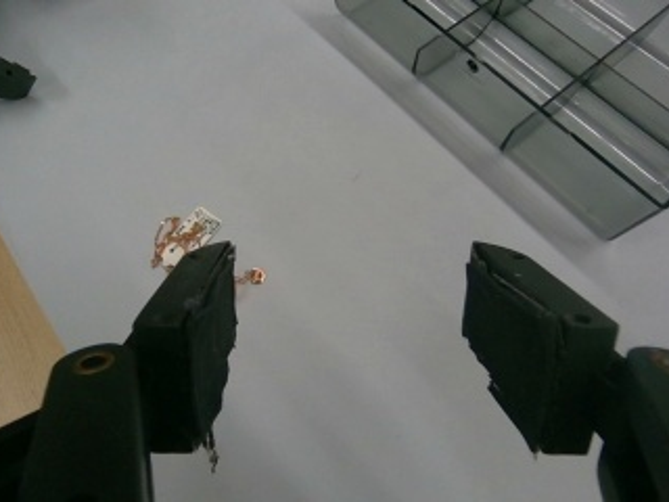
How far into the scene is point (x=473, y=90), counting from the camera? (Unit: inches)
8.3 inches or so.
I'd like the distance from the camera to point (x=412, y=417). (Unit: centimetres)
It's roughly 18.6 centimetres from the lens.
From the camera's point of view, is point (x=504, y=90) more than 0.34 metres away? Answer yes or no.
No
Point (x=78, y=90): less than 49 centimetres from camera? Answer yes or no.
Yes
